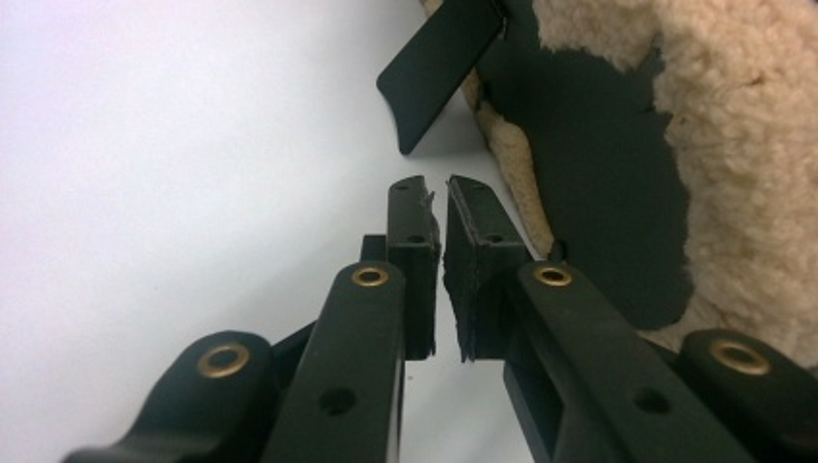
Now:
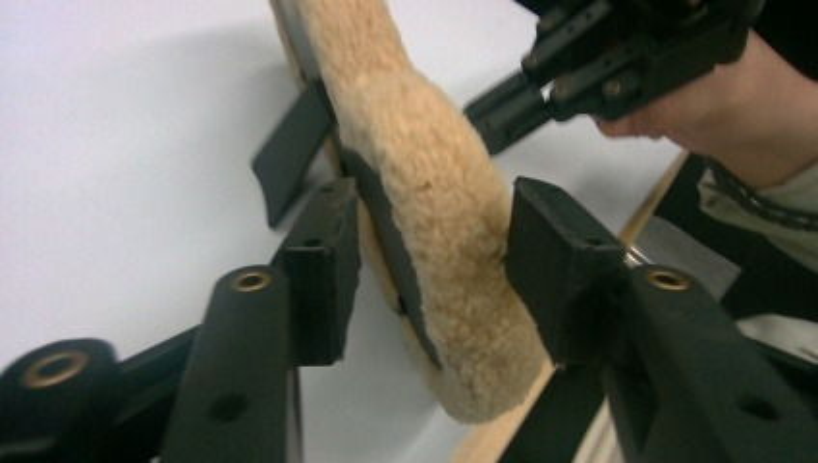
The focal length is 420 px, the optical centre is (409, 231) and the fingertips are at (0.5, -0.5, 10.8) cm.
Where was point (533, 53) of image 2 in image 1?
out of view
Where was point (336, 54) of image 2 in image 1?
out of view
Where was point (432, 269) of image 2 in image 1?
[760, 199]
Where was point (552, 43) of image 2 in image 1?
out of view
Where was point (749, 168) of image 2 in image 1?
out of view
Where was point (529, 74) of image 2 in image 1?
out of view
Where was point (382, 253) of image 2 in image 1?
[538, 190]
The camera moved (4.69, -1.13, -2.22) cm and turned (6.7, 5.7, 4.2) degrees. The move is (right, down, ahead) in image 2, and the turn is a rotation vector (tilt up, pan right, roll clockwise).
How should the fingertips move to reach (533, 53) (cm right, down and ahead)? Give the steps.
In image 1: out of view, so can't triangulate
Depth by eye ~ 22.4 cm
Right of the camera = (x - centre x) * depth / focal length = (533 - 409) * 22.4 / 420 = 6.6 cm
Down from the camera = (y - centre y) * depth / focal length = (53 - 231) * 22.4 / 420 = -9.5 cm
Offset = (right, down, depth) - fingertips = (6.6, -9.5, 22.4) - (0.5, -0.5, 10.8) = (6.1, -9.0, 11.6) cm
Between the fingers? no
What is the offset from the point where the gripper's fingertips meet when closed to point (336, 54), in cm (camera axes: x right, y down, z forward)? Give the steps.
In image 1: out of view, so can't triangulate
Depth by eye ~ 13.4 cm
Right of the camera = (x - centre x) * depth / focal length = (336 - 409) * 13.4 / 420 = -2.3 cm
Down from the camera = (y - centre y) * depth / focal length = (54 - 231) * 13.4 / 420 = -5.6 cm
Offset = (right, down, depth) - fingertips = (-2.3, -5.6, 13.4) - (0.5, -0.5, 10.8) = (-2.8, -5.1, 2.6) cm
Between the fingers? no
